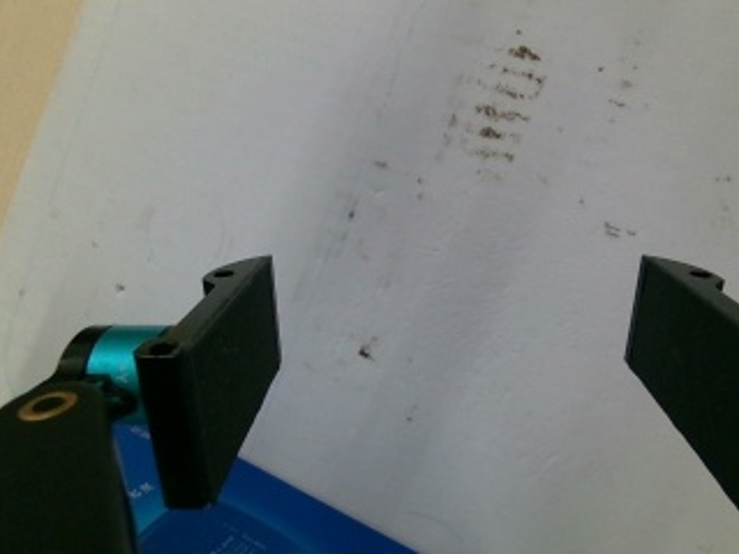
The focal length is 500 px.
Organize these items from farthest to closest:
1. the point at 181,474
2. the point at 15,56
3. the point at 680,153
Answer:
the point at 15,56 > the point at 680,153 > the point at 181,474

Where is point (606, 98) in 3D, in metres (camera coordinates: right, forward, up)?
(0.122, 0.248, 0.092)

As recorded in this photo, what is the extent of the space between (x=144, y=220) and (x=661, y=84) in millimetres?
297

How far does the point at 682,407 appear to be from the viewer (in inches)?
3.37

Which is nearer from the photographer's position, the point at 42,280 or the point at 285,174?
the point at 285,174

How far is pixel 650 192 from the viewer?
0.242 m

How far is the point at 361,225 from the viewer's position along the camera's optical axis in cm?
27.8

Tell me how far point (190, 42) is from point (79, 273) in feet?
0.508

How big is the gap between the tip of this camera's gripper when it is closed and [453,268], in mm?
156

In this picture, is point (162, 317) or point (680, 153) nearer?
point (680, 153)

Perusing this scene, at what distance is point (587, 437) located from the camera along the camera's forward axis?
0.249m

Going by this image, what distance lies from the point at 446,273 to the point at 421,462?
0.103 metres

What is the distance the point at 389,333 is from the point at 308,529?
105mm

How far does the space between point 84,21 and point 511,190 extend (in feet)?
0.916

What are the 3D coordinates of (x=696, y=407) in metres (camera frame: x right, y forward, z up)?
(0.056, 0.082, -0.023)

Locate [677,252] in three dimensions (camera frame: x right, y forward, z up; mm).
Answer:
(155, 239, 12)

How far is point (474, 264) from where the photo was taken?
26.3cm

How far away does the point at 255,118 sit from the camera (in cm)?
29.4

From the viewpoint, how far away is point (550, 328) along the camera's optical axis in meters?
0.253

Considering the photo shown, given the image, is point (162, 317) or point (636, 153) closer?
point (636, 153)

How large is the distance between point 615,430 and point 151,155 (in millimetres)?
303

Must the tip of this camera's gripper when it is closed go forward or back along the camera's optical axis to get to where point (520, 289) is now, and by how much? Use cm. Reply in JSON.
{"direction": "forward", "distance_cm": 14.5}

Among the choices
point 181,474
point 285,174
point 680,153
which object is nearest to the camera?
point 181,474

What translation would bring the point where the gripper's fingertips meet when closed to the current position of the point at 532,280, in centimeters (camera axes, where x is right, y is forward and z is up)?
(6.6, 14.4, 0.6)

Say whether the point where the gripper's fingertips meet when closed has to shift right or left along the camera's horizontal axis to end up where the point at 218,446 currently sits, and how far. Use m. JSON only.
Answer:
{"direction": "left", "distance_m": 0.043}

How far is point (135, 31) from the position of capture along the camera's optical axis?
0.312 meters

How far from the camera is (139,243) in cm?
31.1
